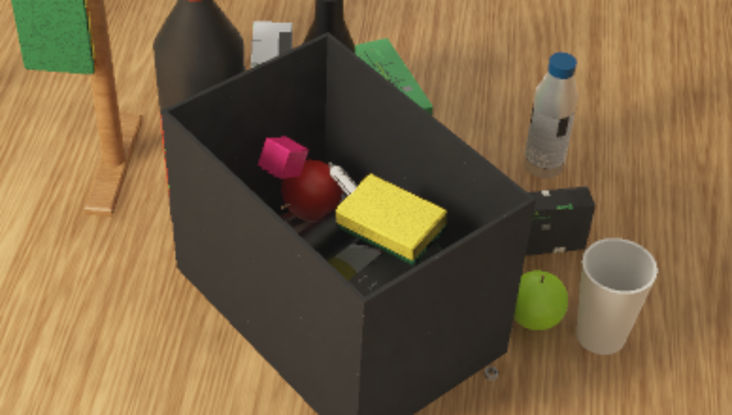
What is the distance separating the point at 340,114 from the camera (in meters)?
1.376

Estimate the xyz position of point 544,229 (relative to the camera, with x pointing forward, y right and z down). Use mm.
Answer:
(1399, 191, 23)

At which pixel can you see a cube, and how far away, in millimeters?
(283, 157), 1302 millimeters

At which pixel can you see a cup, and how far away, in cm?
(610, 308), 126.9 cm

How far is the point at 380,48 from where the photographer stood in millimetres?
1558

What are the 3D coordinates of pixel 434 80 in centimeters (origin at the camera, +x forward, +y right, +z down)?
(163.0, 8.6, -15.8)

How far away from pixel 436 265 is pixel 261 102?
0.982ft

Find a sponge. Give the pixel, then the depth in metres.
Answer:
[51, 21], 1.327 metres

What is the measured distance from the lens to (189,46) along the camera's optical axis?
1.251m

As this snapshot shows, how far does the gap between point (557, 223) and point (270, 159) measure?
1.042ft

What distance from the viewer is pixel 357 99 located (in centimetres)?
133.5

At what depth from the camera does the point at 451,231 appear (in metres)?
1.303

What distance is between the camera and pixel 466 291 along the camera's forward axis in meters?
1.191

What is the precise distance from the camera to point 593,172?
1524mm

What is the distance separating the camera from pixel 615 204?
1488 mm

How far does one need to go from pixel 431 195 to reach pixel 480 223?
71 millimetres
